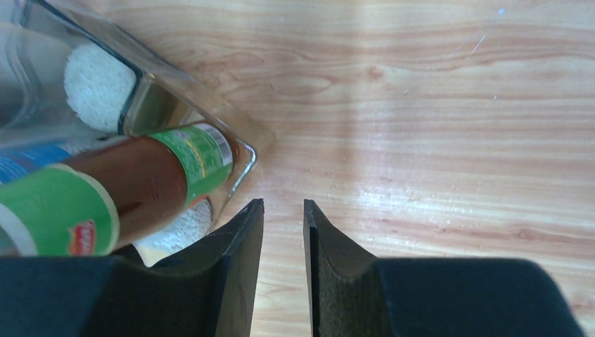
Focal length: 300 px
1. Say how far the spot at (260, 297) is from the spot at (289, 73). (in inches)
7.7 in.
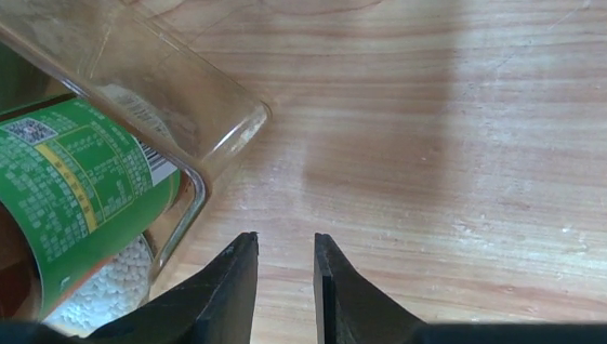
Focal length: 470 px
2. Say how far the spot at (261, 308) is from the spot at (234, 57). (in inches)
4.2 in.
